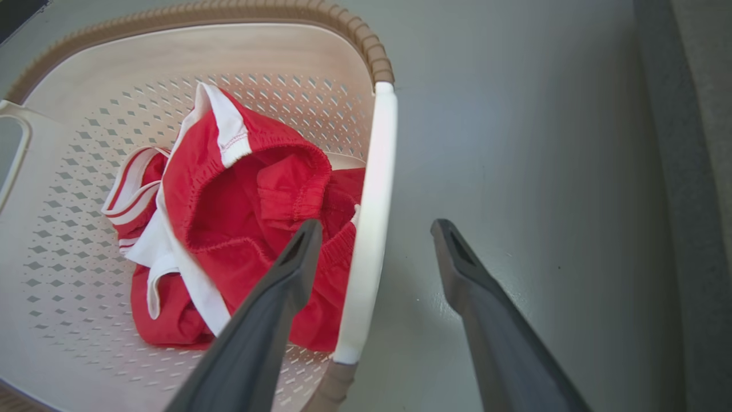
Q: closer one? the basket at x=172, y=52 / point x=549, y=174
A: The basket at x=172, y=52 is closest.
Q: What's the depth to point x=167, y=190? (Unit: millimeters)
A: About 206 mm from the camera.
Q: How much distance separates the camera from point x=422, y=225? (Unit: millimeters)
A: The camera is 244 mm from point x=422, y=225.
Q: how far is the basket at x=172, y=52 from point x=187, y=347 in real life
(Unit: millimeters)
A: 217 mm or so.
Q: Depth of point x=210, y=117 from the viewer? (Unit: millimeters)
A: It's roughly 194 mm from the lens.
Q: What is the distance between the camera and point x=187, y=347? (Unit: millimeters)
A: Close to 210 mm.
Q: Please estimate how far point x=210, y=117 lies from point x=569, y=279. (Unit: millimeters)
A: My estimate is 290 mm.
